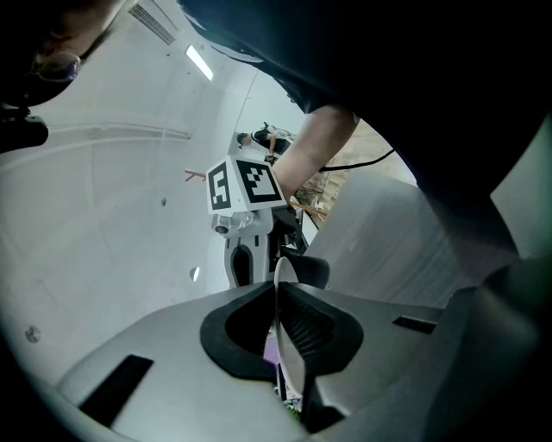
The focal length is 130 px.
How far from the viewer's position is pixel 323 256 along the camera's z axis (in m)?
0.55

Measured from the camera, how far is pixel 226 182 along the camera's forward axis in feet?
0.43

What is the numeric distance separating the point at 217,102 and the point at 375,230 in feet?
14.78

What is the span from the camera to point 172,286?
3772mm

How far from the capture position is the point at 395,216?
0.939ft

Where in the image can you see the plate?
(285, 272)

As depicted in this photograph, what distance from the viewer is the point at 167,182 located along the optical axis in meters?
2.94

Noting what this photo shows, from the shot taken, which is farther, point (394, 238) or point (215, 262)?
point (215, 262)

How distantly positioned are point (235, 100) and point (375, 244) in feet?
14.62

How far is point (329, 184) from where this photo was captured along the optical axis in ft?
6.93

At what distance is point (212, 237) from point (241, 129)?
3845mm

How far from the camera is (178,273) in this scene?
4.11 metres

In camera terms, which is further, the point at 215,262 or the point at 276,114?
the point at 215,262

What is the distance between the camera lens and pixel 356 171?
0.49m

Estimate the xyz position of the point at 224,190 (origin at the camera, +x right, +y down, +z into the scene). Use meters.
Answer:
(-0.057, -0.031, 0.137)

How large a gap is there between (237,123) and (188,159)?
1765 mm

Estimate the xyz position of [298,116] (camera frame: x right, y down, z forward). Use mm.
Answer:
(675, -3026, 3260)
